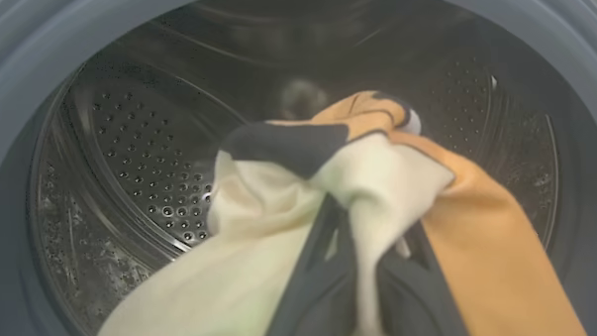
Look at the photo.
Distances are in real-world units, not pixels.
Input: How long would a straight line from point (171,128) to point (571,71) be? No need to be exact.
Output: 44 centimetres
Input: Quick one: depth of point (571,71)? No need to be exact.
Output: 18 centimetres
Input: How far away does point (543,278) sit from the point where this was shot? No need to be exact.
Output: 10 centimetres
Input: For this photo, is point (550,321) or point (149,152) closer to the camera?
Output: Point (550,321)
